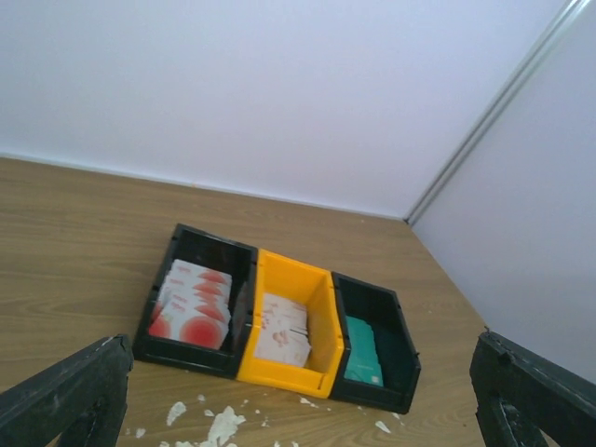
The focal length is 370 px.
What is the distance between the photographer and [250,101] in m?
0.667

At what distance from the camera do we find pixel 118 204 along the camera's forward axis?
0.595 metres

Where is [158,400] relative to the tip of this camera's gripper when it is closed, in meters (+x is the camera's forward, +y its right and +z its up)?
(0.297, -0.150, -0.154)

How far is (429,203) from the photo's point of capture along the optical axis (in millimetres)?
1022

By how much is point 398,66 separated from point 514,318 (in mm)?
594

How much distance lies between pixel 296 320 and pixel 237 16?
47.8 centimetres

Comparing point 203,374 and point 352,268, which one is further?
point 352,268

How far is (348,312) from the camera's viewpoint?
612 mm

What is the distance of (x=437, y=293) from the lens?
2.653ft

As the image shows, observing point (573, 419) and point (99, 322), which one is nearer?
point (573, 419)

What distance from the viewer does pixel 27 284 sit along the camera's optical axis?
16.82 inches

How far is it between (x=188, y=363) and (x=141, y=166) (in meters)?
0.414

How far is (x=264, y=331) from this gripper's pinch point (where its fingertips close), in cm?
42.4

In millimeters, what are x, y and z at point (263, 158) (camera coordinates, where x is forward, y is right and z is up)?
(761, -70, 143)

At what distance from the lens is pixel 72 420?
0.242 ft

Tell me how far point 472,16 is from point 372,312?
0.606m

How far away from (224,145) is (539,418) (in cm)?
69.6

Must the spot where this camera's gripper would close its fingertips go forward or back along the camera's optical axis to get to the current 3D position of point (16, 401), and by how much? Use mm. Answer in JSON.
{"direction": "back", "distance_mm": 33}

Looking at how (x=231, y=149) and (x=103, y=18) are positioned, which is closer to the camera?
(x=103, y=18)

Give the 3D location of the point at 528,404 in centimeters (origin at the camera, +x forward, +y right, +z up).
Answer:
(7.2, 4.6, -3.5)

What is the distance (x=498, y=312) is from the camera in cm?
82.8

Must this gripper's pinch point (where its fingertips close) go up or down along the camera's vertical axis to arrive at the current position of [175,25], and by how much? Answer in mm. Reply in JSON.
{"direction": "up", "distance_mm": 338}

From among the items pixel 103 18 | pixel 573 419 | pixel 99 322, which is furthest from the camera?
pixel 103 18

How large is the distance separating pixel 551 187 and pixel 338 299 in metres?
0.566

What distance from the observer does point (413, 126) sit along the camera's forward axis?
844mm

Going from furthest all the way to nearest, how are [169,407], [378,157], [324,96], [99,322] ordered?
[378,157]
[324,96]
[99,322]
[169,407]

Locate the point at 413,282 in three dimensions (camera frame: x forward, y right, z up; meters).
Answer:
(0.800, 0.257, -0.121)
